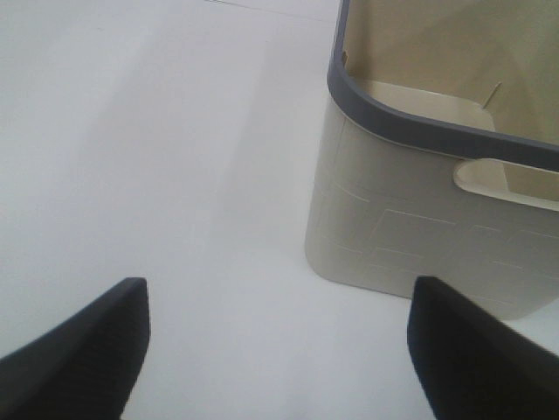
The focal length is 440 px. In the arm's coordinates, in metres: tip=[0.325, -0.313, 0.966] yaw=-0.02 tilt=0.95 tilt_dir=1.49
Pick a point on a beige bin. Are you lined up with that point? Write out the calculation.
Beige bin: pixel (393, 237)
Where the gripper would land if lowered vertically: below the image
Gap right in the image ≈ 0.100 m
Gap up in the image ≈ 0.109 m
Image right, in the arm's axes = (cos(yaw), sin(yaw)) = (cos(-0.02), sin(-0.02)) = (1.000, -0.020)
Image up, in the arm's axes = (-sin(yaw), cos(yaw)) = (0.020, 1.000)
Move = gap right × image right + gap up × image up = 0.100 × (1.000, -0.020) + 0.109 × (0.020, 1.000) = (0.102, 0.107) m
New position = tip + move = (0.325, -0.313) + (0.102, 0.107) = (0.427, -0.206) m
Length of the move = √(0.102² + 0.107²) = 0.148 m
Lined up (within 0.02 m)? 0.148 ≥ 0.02, so no
